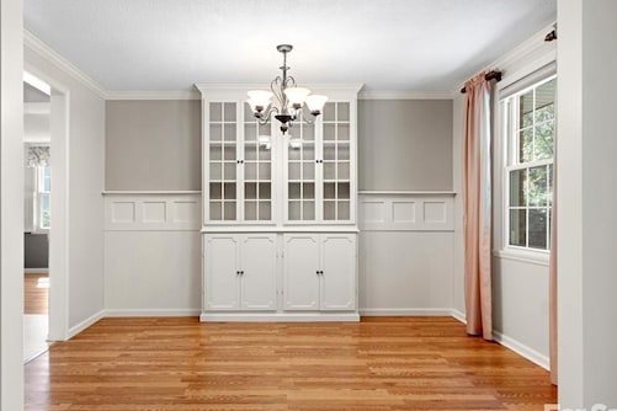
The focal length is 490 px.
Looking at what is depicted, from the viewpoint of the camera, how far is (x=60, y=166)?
4.25 meters

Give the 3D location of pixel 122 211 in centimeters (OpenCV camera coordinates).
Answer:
(-208, 6, 534)

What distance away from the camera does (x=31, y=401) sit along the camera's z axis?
2829 millimetres

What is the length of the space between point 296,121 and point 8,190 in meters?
3.40

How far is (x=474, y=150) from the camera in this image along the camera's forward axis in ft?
15.3

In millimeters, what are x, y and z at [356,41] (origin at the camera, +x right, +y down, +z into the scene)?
(369, -1282, 3861)

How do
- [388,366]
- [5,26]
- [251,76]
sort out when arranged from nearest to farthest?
[5,26], [388,366], [251,76]

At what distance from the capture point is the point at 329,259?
521 centimetres

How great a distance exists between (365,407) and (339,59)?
2879 mm

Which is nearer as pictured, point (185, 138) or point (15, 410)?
point (15, 410)

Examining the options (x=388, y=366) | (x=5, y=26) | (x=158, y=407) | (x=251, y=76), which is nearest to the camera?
(x=5, y=26)

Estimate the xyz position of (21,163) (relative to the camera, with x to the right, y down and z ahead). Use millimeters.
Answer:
(-1459, -216, 2393)

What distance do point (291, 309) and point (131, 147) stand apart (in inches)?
99.7

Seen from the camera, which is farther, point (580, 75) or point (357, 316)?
point (357, 316)

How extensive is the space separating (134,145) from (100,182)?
1.83 feet

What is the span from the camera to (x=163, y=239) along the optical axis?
5387 millimetres

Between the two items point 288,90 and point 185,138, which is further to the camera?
point 185,138

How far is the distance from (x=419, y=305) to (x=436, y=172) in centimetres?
151

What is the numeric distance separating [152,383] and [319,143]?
303 centimetres

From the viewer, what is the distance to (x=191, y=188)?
17.8ft

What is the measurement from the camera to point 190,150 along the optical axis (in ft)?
17.8

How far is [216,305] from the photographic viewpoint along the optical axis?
5.10 metres

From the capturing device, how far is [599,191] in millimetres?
2411
